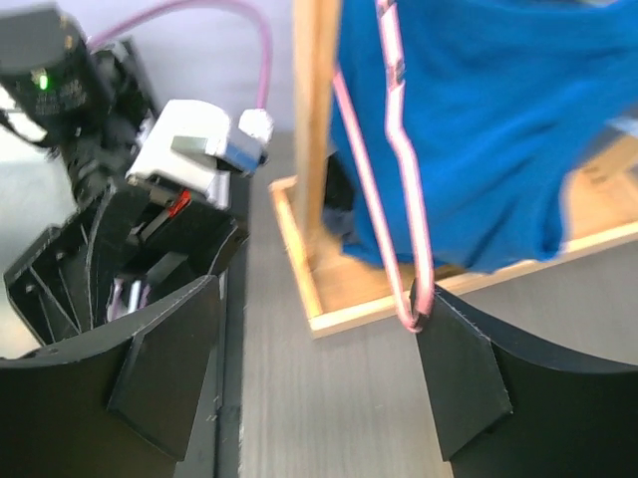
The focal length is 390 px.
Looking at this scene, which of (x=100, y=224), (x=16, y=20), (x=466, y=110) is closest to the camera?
(x=100, y=224)

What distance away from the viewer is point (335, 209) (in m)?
0.59

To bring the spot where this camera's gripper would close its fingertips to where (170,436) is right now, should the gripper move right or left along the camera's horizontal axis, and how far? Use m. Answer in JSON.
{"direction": "left", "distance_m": 0.037}

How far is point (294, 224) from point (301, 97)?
27.8 centimetres

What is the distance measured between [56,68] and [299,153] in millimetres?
196

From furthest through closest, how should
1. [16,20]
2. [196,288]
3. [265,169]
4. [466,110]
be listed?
1. [265,169]
2. [466,110]
3. [16,20]
4. [196,288]

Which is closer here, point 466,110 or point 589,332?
point 466,110

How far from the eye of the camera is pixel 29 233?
0.59 m

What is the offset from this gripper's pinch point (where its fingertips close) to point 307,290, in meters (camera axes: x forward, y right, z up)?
(0.367, -0.014, -0.050)

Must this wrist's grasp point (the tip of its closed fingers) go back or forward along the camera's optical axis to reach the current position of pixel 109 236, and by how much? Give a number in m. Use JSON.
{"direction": "forward", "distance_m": 0.061}

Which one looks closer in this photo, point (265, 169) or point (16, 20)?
point (16, 20)

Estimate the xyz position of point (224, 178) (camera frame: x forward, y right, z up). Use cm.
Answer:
(66.2, -16.2, 10.1)

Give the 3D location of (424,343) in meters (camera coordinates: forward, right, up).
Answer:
(0.133, 0.035, -0.036)

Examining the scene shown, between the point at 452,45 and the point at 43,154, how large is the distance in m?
0.69

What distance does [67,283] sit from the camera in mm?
223

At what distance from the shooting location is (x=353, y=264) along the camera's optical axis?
1.922ft

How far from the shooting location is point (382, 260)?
1.803ft

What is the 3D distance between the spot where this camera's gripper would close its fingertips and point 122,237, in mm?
129

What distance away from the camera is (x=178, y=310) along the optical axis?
109 mm

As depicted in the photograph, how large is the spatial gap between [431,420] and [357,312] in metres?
0.17

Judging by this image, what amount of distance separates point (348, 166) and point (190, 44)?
0.33 metres

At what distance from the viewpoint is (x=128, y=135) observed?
0.29 meters

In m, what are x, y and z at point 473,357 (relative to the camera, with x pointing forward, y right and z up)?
(0.090, 0.036, -0.028)

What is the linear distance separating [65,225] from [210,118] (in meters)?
0.10

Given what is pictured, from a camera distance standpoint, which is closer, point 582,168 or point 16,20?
point 16,20

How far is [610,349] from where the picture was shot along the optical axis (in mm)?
547

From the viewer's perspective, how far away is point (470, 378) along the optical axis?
92 millimetres
